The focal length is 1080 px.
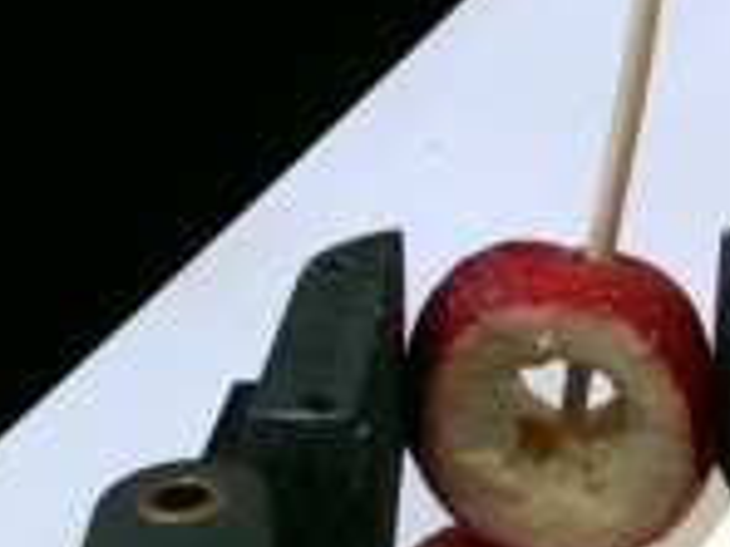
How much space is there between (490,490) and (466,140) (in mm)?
363

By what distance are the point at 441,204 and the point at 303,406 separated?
0.343m

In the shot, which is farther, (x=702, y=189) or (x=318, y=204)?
(x=318, y=204)

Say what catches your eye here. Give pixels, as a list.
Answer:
- bare skewer (633,71)

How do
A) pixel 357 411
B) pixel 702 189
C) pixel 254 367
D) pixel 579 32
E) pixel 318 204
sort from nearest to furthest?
1. pixel 357 411
2. pixel 702 189
3. pixel 254 367
4. pixel 579 32
5. pixel 318 204

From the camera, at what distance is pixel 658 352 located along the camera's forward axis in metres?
0.084

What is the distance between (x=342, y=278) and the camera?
0.092 meters

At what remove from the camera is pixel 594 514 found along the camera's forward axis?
0.086m

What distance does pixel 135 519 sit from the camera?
67mm

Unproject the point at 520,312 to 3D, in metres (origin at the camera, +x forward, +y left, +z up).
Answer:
(0.084, -0.012, -0.003)

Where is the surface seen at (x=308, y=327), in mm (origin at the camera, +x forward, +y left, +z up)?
(84, 4, -4)

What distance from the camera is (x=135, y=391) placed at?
1.500ft

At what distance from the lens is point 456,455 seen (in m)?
0.087

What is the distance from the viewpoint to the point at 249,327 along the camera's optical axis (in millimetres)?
436

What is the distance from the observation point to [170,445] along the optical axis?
1.315ft

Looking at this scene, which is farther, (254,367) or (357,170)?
(357,170)

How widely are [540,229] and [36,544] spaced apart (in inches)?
8.62
